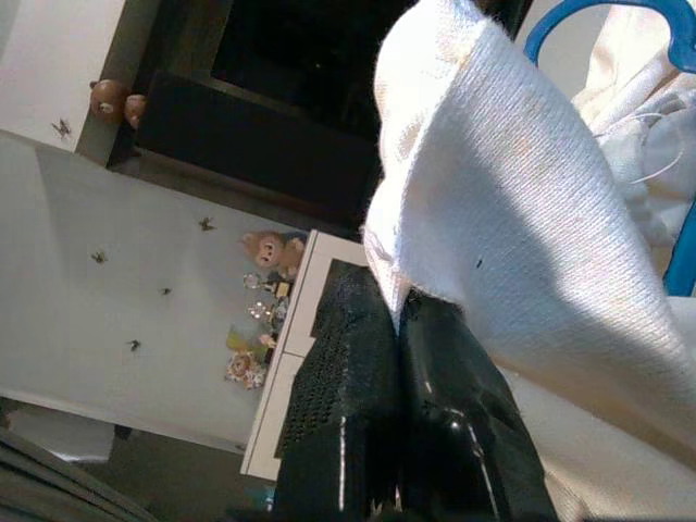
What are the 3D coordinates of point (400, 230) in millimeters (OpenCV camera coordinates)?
(8, -5, 73)

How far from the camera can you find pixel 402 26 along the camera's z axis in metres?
0.087

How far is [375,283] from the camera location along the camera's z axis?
8.2 centimetres

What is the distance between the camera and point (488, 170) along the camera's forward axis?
0.076 meters

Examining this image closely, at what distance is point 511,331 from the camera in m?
0.086

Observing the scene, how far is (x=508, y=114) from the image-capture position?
0.072m

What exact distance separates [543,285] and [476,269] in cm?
1.3

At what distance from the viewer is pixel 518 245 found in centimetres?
8.1

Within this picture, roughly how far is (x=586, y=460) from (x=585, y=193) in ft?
0.176

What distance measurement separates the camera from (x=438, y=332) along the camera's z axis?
0.067 meters

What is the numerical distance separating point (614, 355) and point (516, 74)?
0.177 feet

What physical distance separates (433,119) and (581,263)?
37 millimetres

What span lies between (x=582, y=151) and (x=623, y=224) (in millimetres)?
15

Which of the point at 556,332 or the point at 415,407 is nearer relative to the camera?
the point at 415,407

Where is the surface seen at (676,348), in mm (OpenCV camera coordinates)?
(56, 15, 75)

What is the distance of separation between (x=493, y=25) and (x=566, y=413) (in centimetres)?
7.5

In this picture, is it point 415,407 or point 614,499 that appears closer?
point 415,407

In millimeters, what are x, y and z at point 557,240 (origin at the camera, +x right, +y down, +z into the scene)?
(37, -4, 79)

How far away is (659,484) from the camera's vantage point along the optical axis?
0.087m

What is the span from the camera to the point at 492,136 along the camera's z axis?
7.3 centimetres
